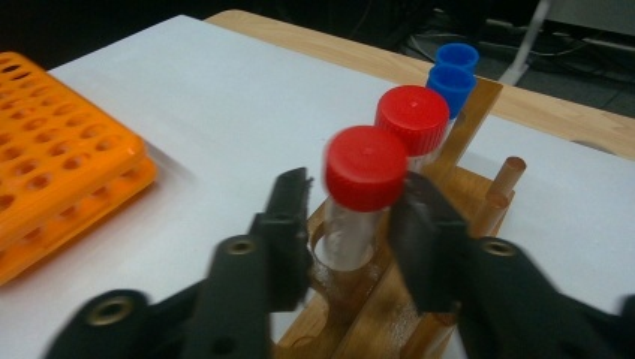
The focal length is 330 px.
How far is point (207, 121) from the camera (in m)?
0.311
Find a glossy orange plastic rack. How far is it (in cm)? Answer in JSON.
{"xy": [75, 165], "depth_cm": 21.4}
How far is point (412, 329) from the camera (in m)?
0.161
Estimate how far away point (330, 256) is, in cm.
10.6
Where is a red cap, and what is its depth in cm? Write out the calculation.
Position in the image: (364, 160)
Endpoints: (366, 126), (366, 211)
Span in pixels = 211 - 126 = 85 px
Real span: about 1.9 cm
Distance from the camera = focal length * real span / span in pixels = 330 * 1.9 / 85 = 7.4 cm
